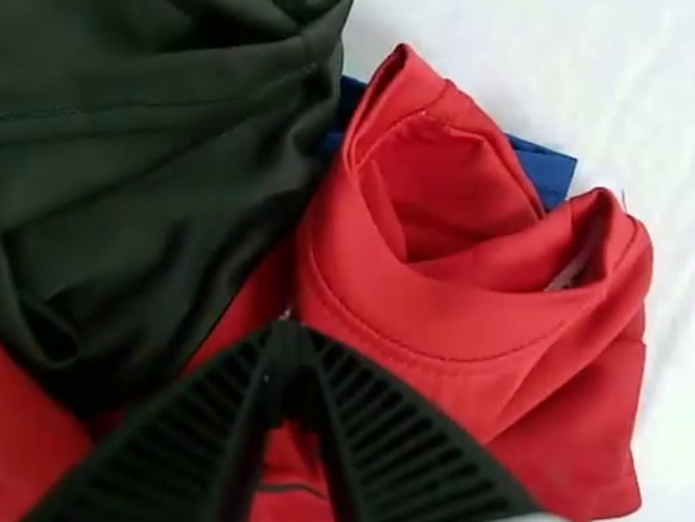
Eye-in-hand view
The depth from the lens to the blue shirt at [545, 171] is 20.0 centimeters.
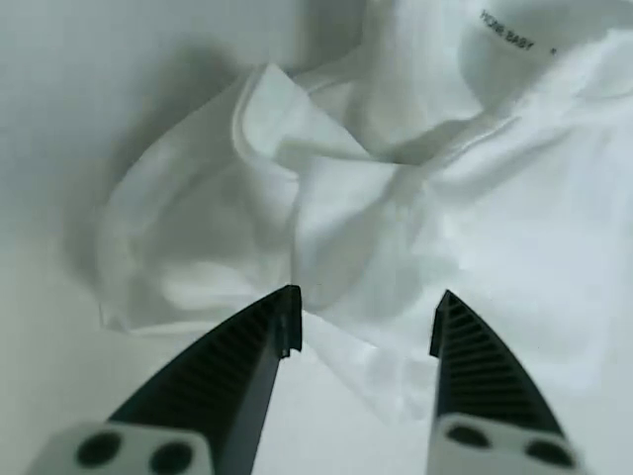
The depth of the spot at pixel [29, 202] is 17.0 centimeters.
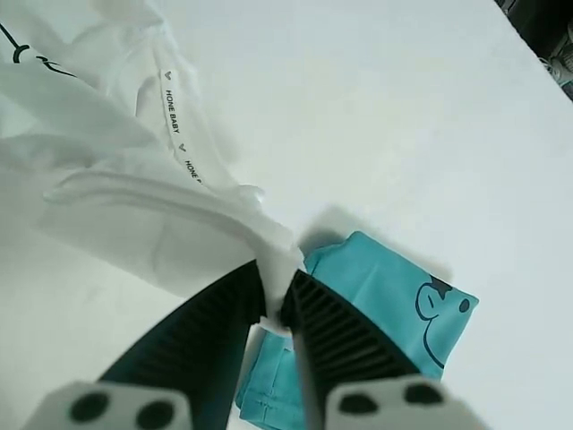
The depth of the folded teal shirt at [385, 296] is 29.1 centimeters.
